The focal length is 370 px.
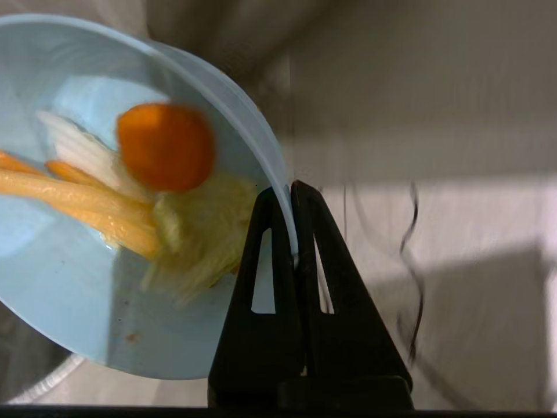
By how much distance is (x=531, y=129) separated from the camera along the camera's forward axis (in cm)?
31.1

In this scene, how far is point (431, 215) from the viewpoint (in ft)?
2.625

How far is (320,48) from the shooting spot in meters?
0.582

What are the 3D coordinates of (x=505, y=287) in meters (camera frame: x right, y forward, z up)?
(0.552, 0.928, -0.191)

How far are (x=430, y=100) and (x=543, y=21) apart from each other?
4.43 inches

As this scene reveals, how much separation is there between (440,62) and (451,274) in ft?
1.900

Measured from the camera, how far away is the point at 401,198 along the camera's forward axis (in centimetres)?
75.9

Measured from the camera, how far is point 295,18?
1.299ft

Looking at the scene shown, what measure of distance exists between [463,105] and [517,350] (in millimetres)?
834

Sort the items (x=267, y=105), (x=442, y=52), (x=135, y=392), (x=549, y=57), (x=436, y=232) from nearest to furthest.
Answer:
(x=549, y=57) < (x=442, y=52) < (x=135, y=392) < (x=267, y=105) < (x=436, y=232)

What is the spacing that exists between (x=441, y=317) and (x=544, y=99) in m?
0.622

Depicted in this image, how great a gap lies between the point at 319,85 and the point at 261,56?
125 millimetres

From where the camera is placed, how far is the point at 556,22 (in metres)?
0.295

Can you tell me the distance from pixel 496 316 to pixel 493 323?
19mm

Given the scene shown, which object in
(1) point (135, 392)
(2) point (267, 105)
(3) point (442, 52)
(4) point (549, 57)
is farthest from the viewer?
(2) point (267, 105)

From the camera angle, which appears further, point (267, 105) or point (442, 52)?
point (267, 105)

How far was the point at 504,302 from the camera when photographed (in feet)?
3.031

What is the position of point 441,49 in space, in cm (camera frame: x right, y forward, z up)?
(16.5, 38.6, 16.3)

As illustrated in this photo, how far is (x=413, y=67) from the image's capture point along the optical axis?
1.368 ft

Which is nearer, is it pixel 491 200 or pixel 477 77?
pixel 477 77

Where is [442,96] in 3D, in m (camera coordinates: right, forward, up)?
(0.165, 0.384, 0.114)

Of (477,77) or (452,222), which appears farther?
(452,222)

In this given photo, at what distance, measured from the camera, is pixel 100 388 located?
0.495 meters
